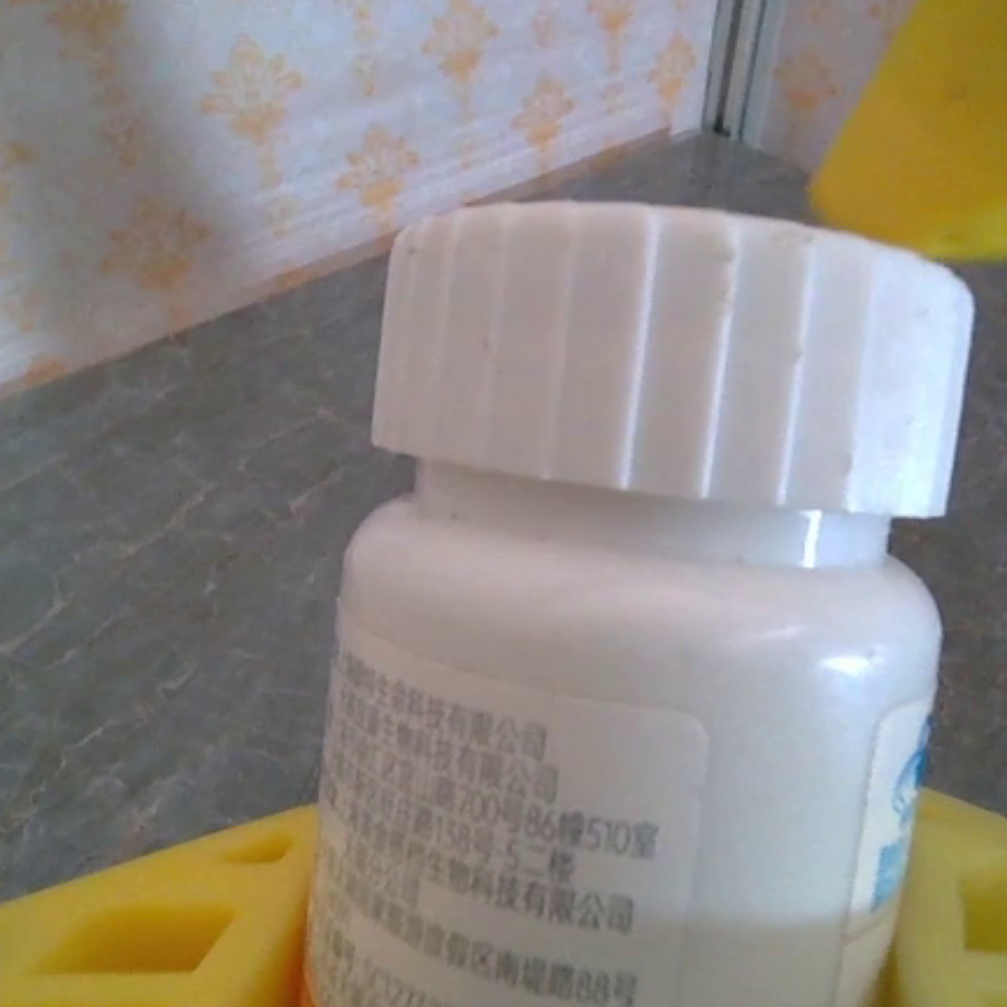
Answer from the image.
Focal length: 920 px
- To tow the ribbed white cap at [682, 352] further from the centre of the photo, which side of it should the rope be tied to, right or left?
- Right.
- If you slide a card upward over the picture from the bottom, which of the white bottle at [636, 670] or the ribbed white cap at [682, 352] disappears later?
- The ribbed white cap.
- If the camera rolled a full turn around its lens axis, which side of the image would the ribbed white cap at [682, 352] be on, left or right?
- Right.
